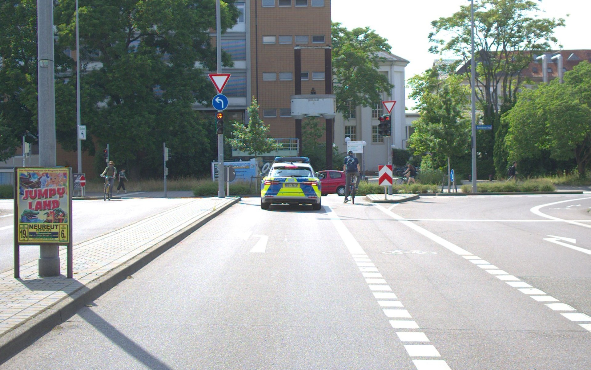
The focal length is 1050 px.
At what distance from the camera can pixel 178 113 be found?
256 ft

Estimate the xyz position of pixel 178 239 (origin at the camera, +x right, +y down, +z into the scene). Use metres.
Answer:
(-2.00, 1.01, 18.43)

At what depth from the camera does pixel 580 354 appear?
8698 millimetres

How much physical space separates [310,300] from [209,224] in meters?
11.8

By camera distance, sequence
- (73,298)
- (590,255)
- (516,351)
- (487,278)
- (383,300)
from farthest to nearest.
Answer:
(590,255)
(487,278)
(383,300)
(73,298)
(516,351)

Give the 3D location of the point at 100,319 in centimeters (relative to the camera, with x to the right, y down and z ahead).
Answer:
(-186, 132, 1018)

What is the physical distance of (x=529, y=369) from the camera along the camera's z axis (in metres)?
8.06

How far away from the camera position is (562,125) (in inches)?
2678

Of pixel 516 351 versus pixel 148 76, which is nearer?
pixel 516 351

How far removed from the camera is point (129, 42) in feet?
248

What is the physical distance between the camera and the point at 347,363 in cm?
820

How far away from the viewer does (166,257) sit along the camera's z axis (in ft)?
53.5

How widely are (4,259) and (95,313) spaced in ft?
20.0

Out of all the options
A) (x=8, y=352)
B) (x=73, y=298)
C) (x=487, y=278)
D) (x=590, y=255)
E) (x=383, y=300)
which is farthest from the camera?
(x=590, y=255)

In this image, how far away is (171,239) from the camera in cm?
1827

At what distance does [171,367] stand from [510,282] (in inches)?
273

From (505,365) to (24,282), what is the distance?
6009 mm

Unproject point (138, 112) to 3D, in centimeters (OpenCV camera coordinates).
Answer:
(-1140, -499, 7731)

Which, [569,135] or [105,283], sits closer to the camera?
[105,283]

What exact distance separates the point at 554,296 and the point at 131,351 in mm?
5885

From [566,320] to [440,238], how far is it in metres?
10.5

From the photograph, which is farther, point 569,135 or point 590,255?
point 569,135

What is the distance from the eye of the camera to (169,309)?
10945mm
